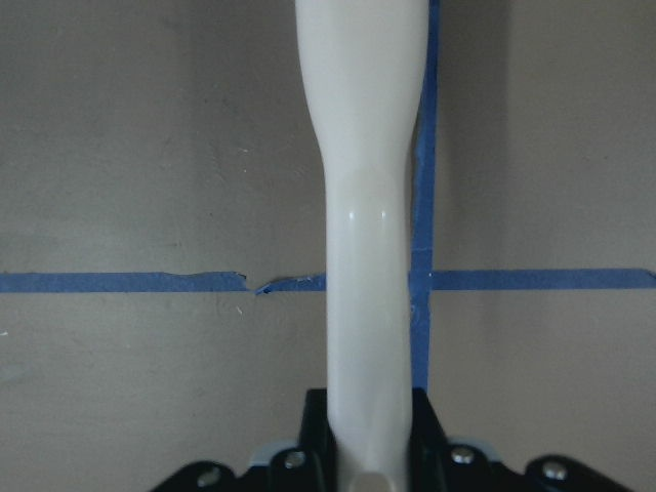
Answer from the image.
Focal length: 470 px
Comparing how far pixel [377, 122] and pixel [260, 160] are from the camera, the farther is pixel [260, 160].
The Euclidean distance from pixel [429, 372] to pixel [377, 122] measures 14.5 centimetres.
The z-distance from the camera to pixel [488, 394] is 23.7 centimetres.
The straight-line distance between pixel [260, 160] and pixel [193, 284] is 6.9 centimetres.
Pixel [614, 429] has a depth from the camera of 24.0 centimetres.
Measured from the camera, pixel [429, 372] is 23.5 centimetres away.
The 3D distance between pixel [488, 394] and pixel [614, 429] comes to 6.8 centimetres.
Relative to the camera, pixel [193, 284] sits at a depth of 22.8 centimetres.
